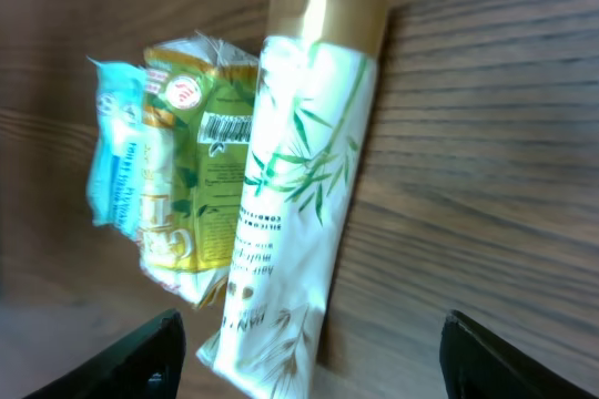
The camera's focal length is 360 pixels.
Question: From the wrist camera, does the teal packet @ column 115, row 183 show up left or right of the gripper?
Answer: left

Question: How far should the fingers shift up or down, in the wrist frame, to be in line with the small barcode? Report lengths in cm. Roughly is fine.
Answer: up by 3

Question: Question for the scene: gripper goes 5 cm ahead in its facing direction — is the small barcode still beyond it? Return a boolean.
Answer: true

Question: Determine whether the green packet @ column 201, row 72 is within 23 cm of the end-effector fingertips. Return a boolean.
Answer: true

Question: From where this photo was taken, how far away is the teal packet @ column 115, row 183? Report lengths in cm. Roughly is fine. Just the number.
Answer: 23

Question: The small barcode, left of the hand or right of it?
Answer: left

